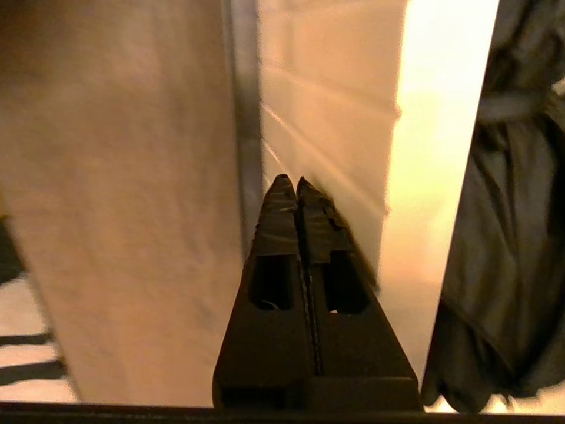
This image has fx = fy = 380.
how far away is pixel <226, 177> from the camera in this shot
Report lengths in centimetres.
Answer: 50.1 cm.
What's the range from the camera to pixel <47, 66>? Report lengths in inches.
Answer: 15.6 in or so.
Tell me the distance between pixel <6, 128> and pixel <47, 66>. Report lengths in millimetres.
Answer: Somewhere around 87 mm.
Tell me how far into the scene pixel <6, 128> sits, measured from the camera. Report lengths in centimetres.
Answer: Somewhere near 41.1 cm.
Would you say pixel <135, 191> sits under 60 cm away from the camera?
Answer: yes
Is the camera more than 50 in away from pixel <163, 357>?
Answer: no
